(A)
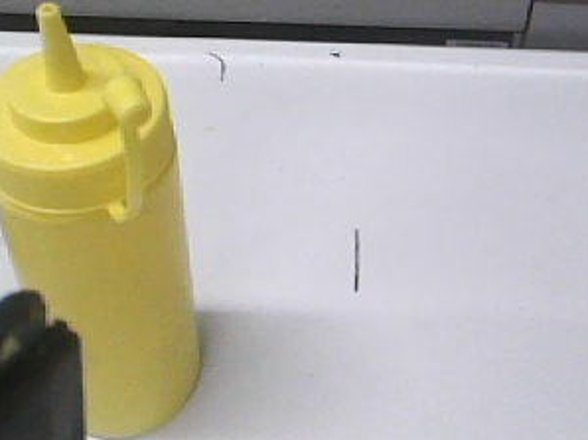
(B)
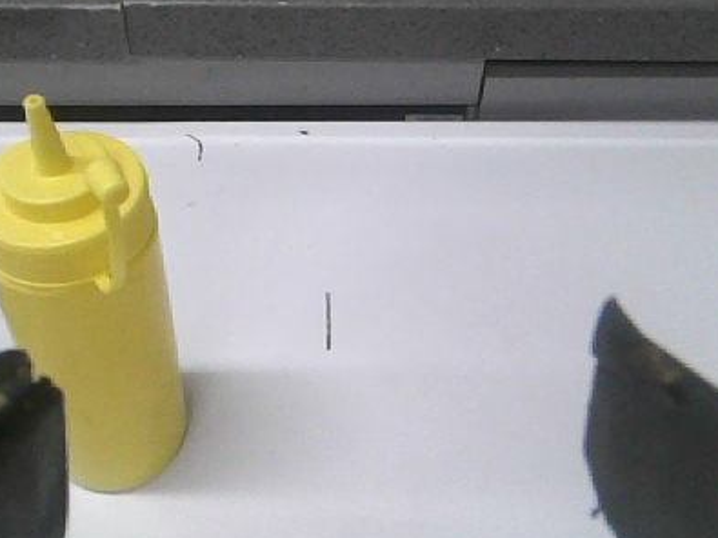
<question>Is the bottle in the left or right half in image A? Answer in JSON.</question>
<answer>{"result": "left"}</answer>
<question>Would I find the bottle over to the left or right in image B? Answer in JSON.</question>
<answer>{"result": "left"}</answer>
